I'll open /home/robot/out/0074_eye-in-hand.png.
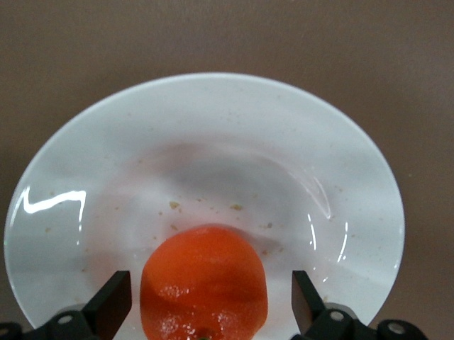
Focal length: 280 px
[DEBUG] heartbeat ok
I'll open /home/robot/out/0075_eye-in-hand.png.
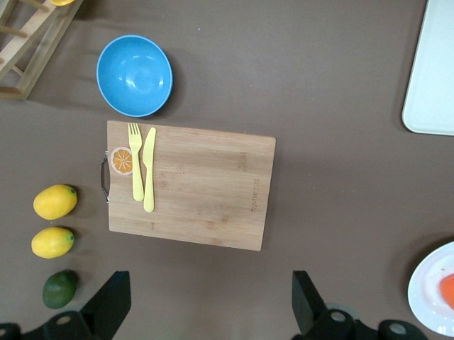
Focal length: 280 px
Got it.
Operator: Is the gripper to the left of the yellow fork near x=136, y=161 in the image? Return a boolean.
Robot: False
